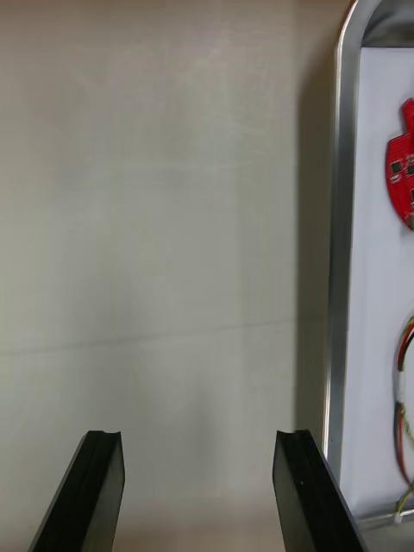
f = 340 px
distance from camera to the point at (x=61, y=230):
17.8cm
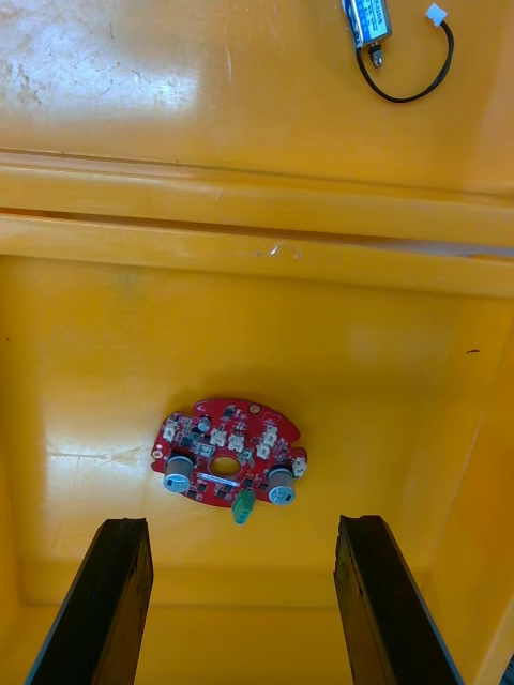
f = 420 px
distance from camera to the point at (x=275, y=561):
29.7cm
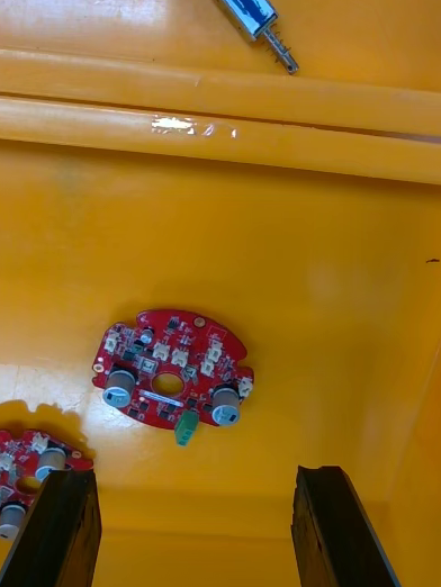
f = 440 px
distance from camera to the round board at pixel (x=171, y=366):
25.5cm
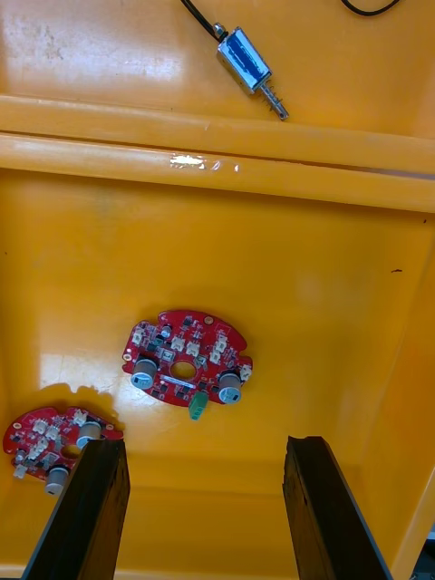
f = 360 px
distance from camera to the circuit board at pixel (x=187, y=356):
25.4cm
